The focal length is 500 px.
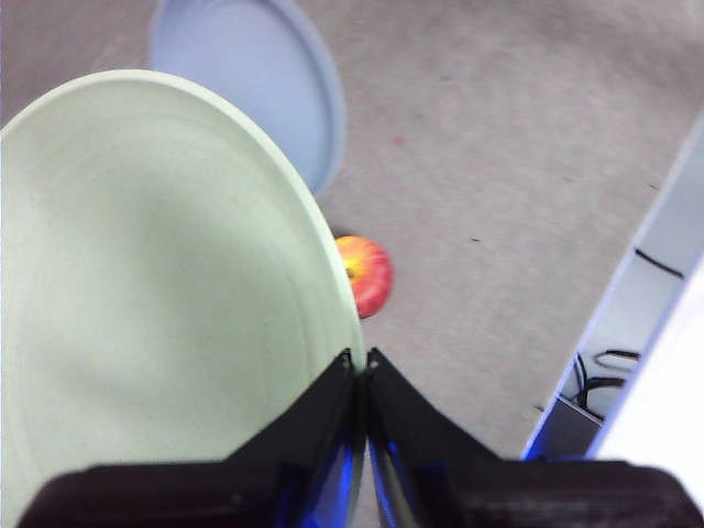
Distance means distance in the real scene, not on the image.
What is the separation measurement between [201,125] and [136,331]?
0.080 m

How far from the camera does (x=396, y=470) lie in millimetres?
84

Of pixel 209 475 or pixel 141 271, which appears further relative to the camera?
pixel 141 271

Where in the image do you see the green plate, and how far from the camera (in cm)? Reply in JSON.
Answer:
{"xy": [155, 297], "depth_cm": 17.8}

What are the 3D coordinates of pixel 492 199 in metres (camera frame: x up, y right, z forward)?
(0.066, 0.133, 0.504)

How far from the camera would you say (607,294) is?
47.0 centimetres

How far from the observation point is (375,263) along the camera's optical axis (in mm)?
423

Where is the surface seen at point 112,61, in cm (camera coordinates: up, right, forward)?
(23.1, -28.0, 56.9)

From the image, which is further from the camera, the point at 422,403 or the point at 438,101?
the point at 438,101

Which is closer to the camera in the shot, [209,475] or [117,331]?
[209,475]

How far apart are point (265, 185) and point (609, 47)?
1.790ft

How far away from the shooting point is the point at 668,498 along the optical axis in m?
0.053

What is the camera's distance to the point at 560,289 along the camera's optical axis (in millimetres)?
473

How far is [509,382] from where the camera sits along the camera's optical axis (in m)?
0.449

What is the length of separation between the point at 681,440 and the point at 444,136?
0.354 meters

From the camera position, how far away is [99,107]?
15.8 centimetres

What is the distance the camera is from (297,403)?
3.90 inches

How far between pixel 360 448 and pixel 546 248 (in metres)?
0.412
